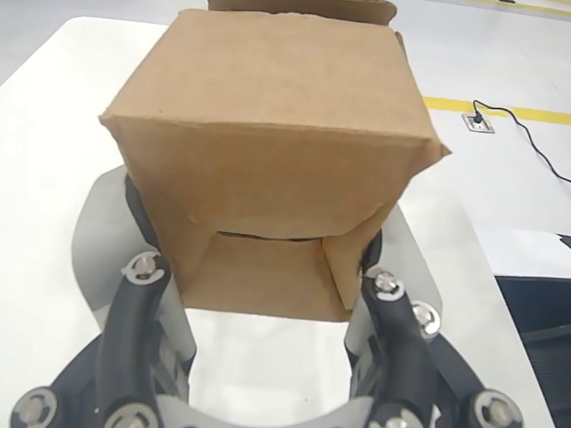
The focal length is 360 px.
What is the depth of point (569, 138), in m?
1.59
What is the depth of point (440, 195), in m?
0.42
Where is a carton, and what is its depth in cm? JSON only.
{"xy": [266, 93], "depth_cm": 8.5}
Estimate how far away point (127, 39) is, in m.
0.58
